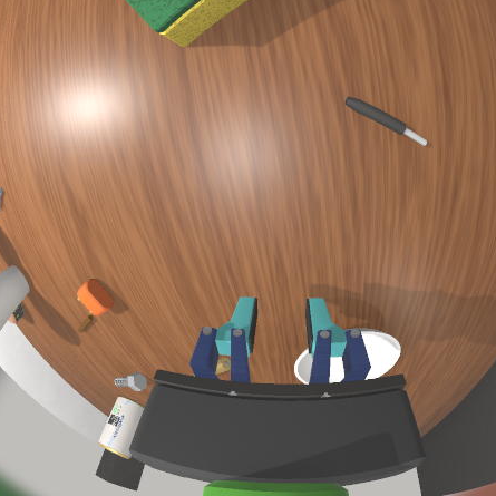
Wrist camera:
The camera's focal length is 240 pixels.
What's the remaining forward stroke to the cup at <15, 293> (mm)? 10 mm or so.
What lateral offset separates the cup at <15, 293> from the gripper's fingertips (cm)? For the cup at <15, 293>: 35.7 cm to the left.
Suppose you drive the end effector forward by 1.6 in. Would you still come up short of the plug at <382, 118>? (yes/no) no
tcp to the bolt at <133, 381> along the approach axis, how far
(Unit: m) Roughly 0.022 m.
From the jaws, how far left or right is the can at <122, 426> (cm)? It's 27.8 cm to the left.
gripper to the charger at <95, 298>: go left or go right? Left.
